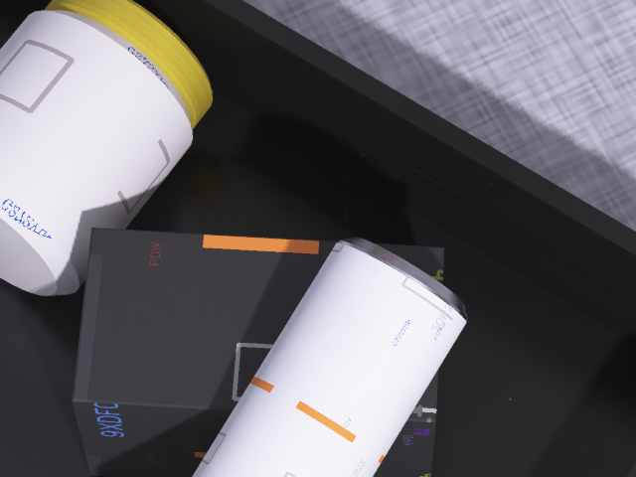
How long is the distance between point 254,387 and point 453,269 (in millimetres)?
158

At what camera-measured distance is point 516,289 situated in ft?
3.310

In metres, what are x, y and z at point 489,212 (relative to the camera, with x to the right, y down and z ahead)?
(0.065, -0.010, 0.981)

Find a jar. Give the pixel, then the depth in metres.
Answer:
(86, 131), 0.954 metres

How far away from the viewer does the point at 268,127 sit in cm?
104.0

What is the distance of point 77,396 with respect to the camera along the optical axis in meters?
0.907

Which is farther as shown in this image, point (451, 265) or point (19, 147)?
point (451, 265)

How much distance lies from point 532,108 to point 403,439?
0.186 m

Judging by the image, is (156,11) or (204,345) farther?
(156,11)

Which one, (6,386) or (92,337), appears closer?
(92,337)

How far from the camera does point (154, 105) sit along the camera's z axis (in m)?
0.969

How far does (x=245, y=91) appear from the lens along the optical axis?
1.028 m

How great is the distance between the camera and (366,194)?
102.7 cm

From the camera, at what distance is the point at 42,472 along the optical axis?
97.8 centimetres

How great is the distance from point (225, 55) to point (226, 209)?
62 millimetres

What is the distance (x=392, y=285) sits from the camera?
2.853 ft

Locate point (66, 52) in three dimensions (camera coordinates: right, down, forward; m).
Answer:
(-0.094, -0.070, 0.964)

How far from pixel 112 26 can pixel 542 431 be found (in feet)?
0.738
